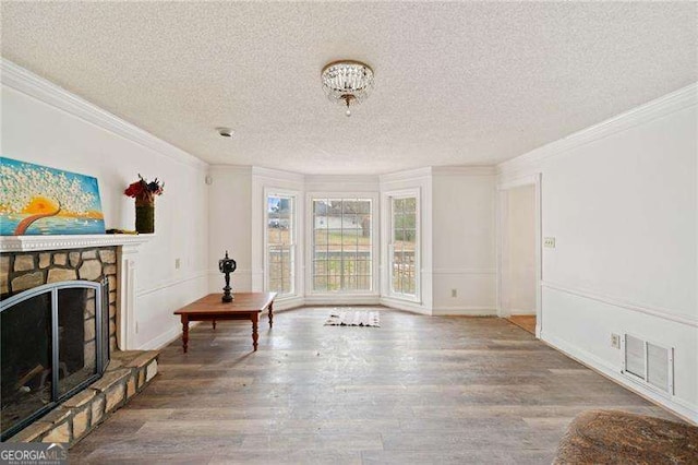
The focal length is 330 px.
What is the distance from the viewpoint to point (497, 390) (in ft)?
8.96

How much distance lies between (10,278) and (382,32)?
251 cm

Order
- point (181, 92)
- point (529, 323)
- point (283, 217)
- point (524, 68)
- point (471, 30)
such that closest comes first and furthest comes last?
1. point (471, 30)
2. point (524, 68)
3. point (181, 92)
4. point (529, 323)
5. point (283, 217)

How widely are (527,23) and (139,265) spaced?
12.0 ft

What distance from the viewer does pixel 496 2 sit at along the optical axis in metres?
1.42

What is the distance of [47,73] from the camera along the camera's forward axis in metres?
2.07

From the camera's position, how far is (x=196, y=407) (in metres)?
2.46

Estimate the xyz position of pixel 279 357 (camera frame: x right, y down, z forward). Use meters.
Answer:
(-0.72, 1.30, 3.42)

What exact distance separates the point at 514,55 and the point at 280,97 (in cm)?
153

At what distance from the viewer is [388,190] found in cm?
558

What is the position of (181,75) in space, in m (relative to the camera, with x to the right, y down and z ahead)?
(-1.06, -0.99, 2.07)

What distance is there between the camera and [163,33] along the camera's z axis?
5.35ft

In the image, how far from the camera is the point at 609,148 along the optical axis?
3010 millimetres

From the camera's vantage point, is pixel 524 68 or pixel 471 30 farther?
pixel 524 68

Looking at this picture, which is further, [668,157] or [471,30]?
[668,157]

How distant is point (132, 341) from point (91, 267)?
0.91 meters

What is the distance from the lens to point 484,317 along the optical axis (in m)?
5.00

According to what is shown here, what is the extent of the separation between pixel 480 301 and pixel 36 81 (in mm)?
5445

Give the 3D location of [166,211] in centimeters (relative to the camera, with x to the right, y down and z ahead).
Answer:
(-211, -25, 379)

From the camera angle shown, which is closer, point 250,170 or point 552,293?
point 552,293

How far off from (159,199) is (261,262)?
1814 millimetres

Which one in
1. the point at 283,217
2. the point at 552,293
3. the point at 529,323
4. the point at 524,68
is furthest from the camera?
the point at 283,217

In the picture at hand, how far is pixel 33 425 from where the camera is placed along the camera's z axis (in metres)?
1.85
